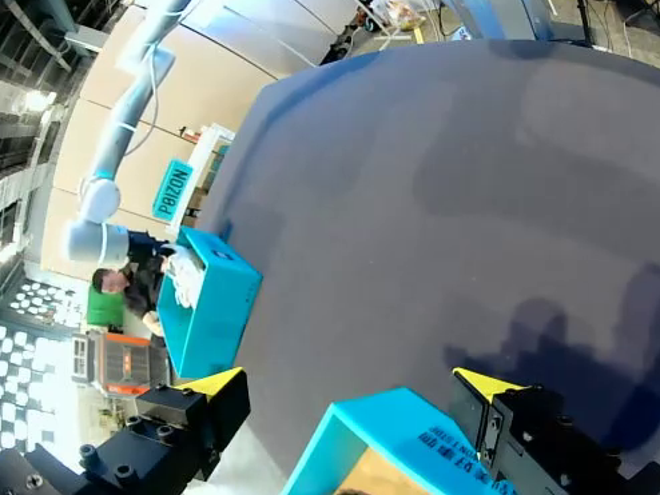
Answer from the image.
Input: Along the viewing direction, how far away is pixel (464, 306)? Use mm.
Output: 319 millimetres, roughly.
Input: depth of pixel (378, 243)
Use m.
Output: That's 0.439 metres.
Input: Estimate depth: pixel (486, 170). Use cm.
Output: Pixel (486, 170) sits about 34.1 centimetres away.
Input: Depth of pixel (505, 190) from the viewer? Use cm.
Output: 31.6 centimetres from the camera.
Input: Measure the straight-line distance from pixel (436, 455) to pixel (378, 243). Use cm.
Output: Straight line: 31.5 centimetres.
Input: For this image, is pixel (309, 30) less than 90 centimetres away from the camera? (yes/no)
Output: No.
